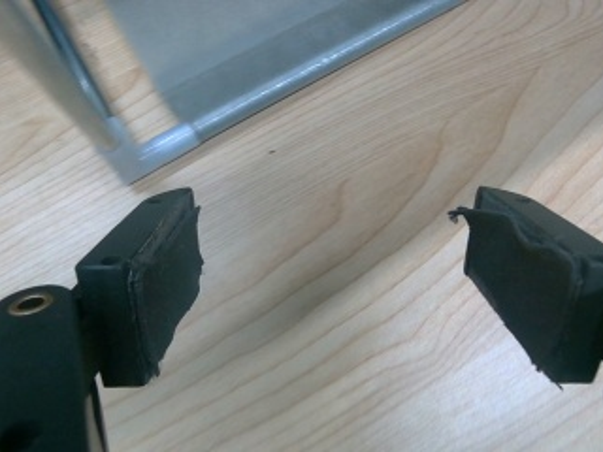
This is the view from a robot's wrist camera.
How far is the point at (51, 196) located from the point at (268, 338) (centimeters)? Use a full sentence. In the real scene, the point at (51, 196) and the point at (268, 338) are separated by 10.7 centimetres, point to point.
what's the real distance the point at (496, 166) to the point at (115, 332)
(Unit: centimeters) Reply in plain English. Straight-line distance, the point at (496, 166) to the point at (115, 332): 16.0 centimetres.
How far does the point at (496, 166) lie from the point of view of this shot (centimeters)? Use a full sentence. From the lens, the point at (496, 166) is about 17.3 centimetres away.
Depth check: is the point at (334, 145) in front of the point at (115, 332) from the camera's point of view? no
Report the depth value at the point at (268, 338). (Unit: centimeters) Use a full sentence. The image puts the point at (268, 338) at a depth of 15.5 centimetres.
